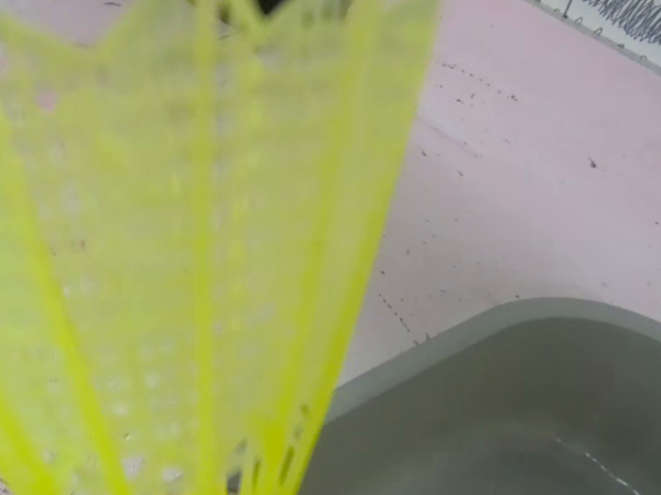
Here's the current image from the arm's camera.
Seen from the camera, the surface at (x=485, y=230) lies at a depth of 35.8 centimeters.
Out of the surface at (x=579, y=371) and the surface at (x=478, y=88), closest to the camera is the surface at (x=579, y=371).
Measured from the camera, the farther of the surface at (x=517, y=184) and the surface at (x=405, y=465) is the surface at (x=517, y=184).
The estimated distance from the surface at (x=485, y=230) to the surface at (x=584, y=254) is 4.8 centimeters.
The surface at (x=584, y=254) sits 35.8 centimeters from the camera.
The surface at (x=660, y=416) sits 25.5 centimeters from the camera.
